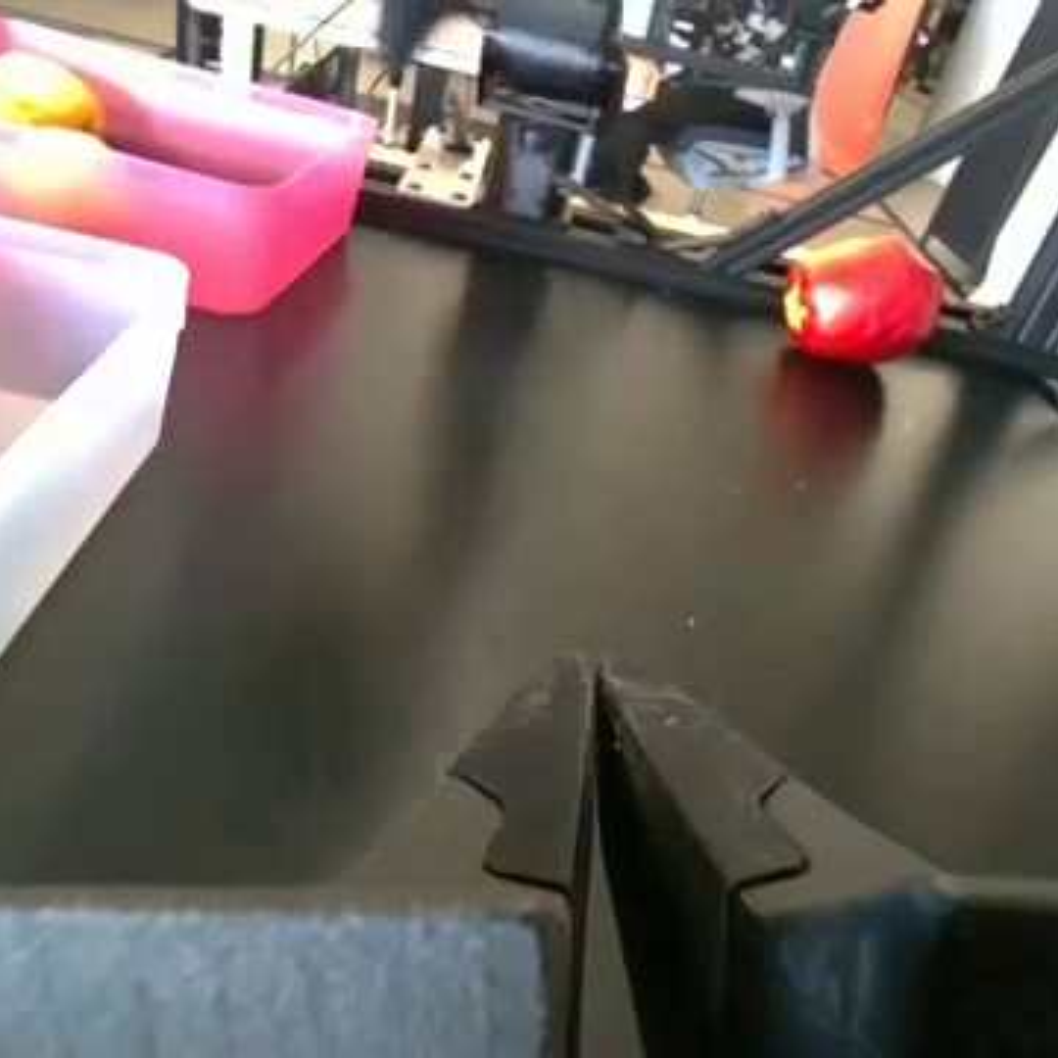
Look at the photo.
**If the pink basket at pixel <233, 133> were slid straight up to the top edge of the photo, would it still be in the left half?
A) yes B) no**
A

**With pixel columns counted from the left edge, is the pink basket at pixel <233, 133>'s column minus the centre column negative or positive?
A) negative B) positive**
A

